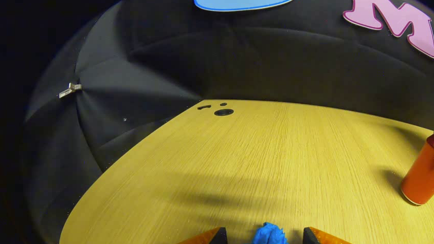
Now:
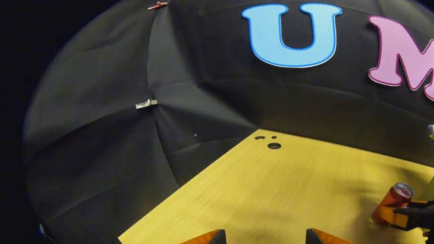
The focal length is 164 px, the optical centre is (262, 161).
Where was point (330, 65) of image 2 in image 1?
[294, 6]
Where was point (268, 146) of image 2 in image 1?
[215, 113]
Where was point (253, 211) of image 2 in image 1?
[198, 218]
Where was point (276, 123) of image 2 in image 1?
[226, 88]
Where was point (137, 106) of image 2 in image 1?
[60, 95]
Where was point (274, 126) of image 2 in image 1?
[224, 93]
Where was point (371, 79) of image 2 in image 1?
[347, 20]
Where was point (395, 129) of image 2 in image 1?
[381, 80]
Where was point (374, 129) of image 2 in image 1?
[356, 81]
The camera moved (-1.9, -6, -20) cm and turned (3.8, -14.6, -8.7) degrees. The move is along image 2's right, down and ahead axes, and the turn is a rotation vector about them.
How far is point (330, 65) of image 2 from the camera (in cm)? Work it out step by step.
In image 1: (294, 6)
Lens distortion: too large to triangulate
Estimated depth ~ 41.4 cm
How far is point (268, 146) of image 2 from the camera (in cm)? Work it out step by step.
In image 1: (215, 113)
Lens distortion: too large to triangulate
Estimated depth ~ 65.8 cm
